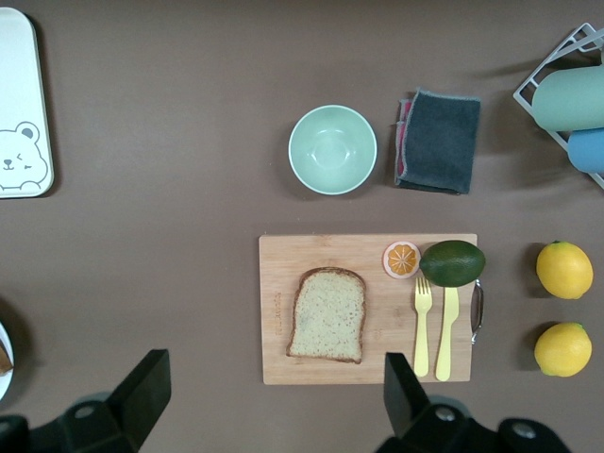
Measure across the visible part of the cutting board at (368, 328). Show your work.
Physical size ≈ 23.8 cm
Edges: (368, 235), (368, 383)
Size in pixels = 383 - 235 = 148 px
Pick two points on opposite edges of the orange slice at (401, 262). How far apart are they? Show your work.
Physical size ≈ 5.6 cm
Edges: (401, 242), (401, 278)
Size in pixels = 278 - 242 = 36 px
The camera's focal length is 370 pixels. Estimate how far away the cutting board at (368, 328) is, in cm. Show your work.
Depth = focal length · physical size / size in pixels = 370 · 23.8 / 148 = 59.5 cm
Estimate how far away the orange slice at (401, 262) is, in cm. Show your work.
Depth = focal length · physical size / size in pixels = 370 · 5.6 / 36 = 57.6 cm
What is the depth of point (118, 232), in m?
0.56
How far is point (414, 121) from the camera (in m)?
0.52
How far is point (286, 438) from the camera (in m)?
0.60
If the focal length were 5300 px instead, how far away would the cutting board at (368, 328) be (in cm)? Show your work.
Depth = focal length · physical size / size in pixels = 5300 · 23.8 / 148 = 852.3 cm
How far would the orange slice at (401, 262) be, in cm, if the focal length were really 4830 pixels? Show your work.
Depth = focal length · physical size / size in pixels = 4830 · 5.6 / 36 = 751.3 cm
